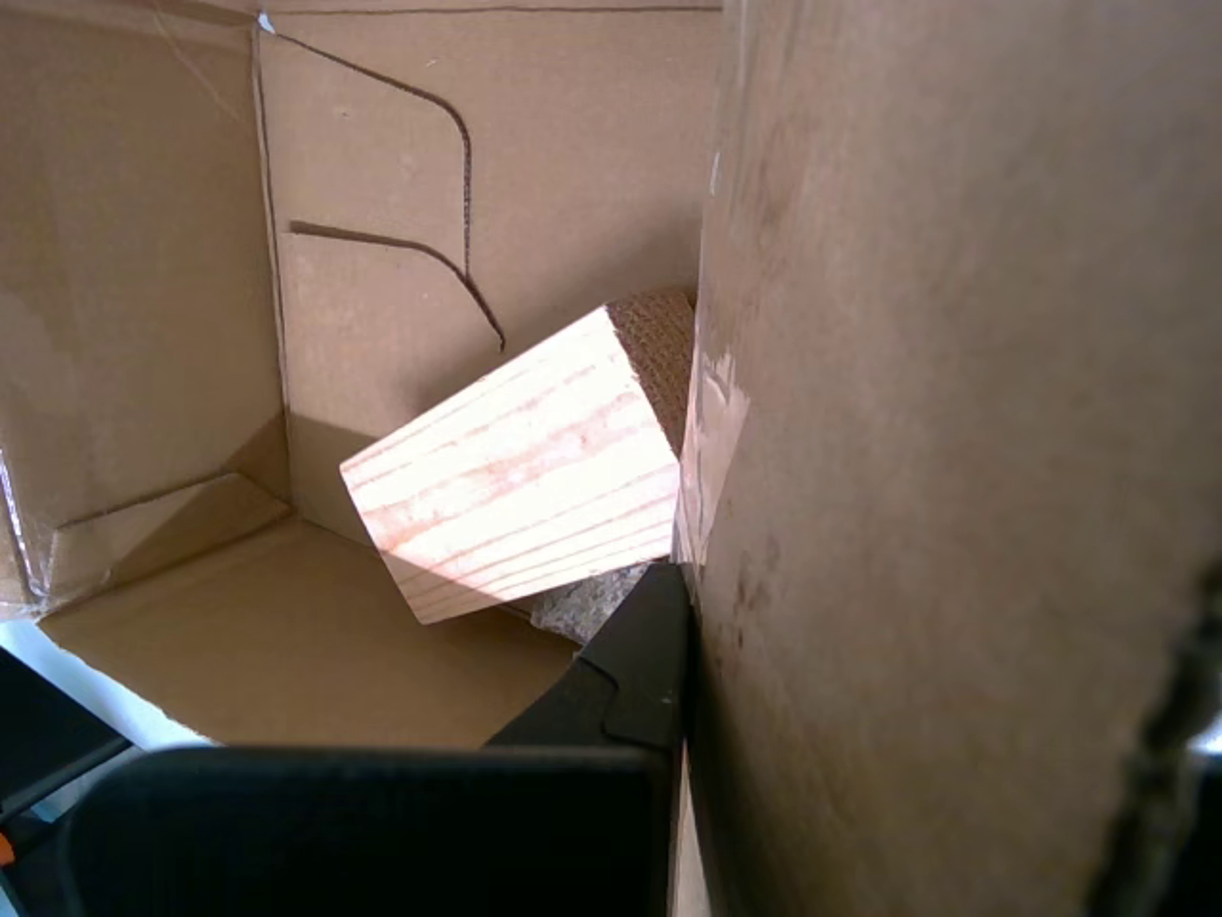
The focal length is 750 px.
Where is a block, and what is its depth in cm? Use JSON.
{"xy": [531, 486], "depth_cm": 20.3}
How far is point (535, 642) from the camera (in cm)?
26.7
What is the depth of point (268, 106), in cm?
26.7
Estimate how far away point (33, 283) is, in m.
0.225
